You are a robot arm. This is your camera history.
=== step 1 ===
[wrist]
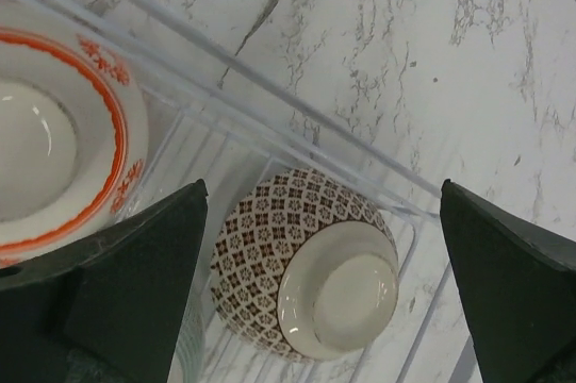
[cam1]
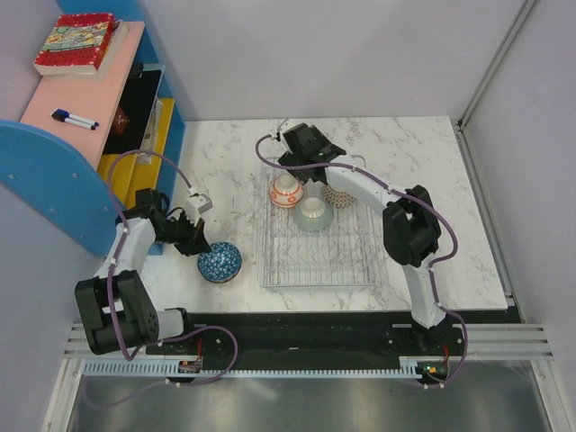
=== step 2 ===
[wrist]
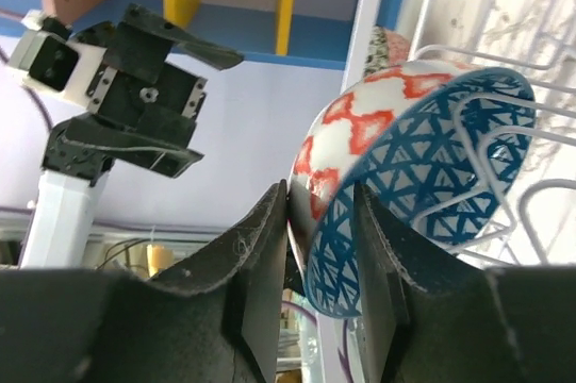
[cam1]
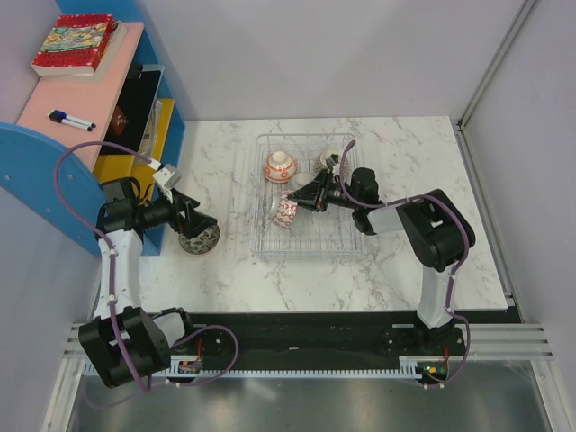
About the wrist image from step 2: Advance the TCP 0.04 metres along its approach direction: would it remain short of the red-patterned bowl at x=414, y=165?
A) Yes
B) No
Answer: B
